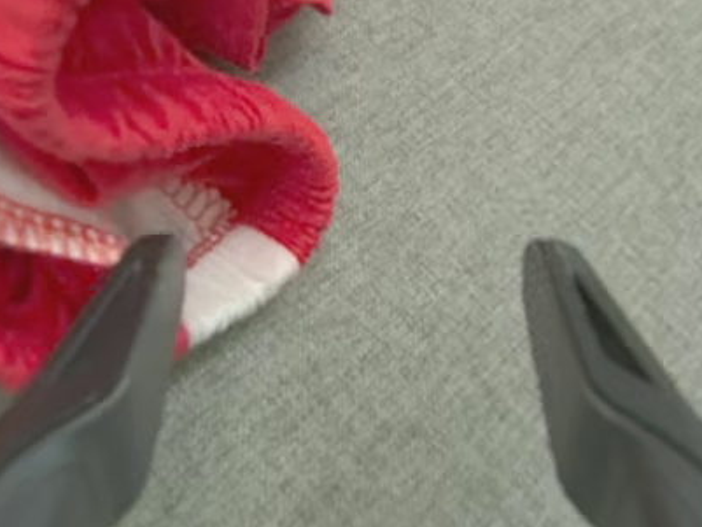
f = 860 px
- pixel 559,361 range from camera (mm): 93
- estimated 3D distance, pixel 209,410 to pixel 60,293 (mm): 29
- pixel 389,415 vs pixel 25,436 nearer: pixel 25,436
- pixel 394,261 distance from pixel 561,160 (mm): 49
